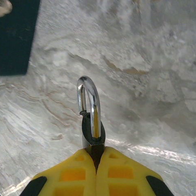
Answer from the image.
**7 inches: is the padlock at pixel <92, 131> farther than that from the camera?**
no

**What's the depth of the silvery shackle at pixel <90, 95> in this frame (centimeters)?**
8.0

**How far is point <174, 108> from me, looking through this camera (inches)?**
4.1

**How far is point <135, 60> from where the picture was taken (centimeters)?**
11.4

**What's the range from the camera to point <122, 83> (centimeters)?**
12.4

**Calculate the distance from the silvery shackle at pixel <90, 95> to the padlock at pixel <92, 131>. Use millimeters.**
20

